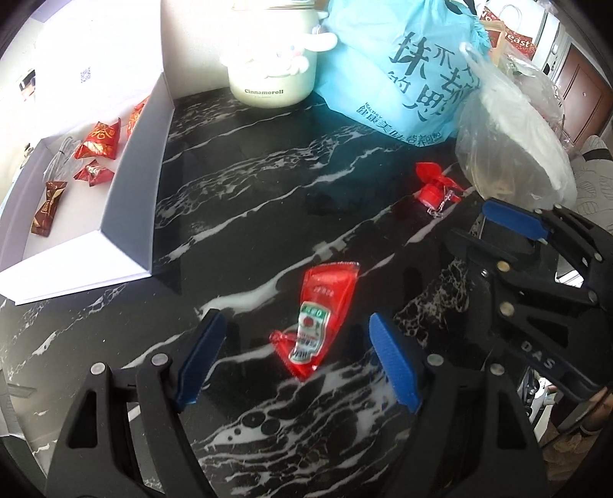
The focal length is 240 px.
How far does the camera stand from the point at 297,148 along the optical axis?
0.654 feet

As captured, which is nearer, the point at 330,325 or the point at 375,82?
the point at 330,325

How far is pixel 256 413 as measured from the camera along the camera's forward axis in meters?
0.107

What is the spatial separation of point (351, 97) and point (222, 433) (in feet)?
0.972

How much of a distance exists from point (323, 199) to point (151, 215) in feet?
0.433

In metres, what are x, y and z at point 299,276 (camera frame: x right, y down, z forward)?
(0.000, 0.019, 0.146)

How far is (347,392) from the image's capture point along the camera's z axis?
0.115m

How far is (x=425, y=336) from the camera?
0.130 m

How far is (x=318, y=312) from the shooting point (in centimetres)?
11.9

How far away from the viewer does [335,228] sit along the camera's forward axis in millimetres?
163

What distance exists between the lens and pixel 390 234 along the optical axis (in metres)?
0.163

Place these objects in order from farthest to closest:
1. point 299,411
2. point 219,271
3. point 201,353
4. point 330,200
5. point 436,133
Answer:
point 436,133 → point 330,200 → point 219,271 → point 299,411 → point 201,353

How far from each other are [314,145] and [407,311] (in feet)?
0.523

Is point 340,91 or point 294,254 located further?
point 340,91

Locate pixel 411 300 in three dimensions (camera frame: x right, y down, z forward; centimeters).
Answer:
(7.5, 3.6, 14.1)

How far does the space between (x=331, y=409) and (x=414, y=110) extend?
233 mm

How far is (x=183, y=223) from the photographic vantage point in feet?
0.522

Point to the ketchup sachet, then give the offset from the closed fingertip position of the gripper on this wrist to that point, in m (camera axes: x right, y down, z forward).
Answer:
[320, 316], offset (0.012, 0.002, -0.013)
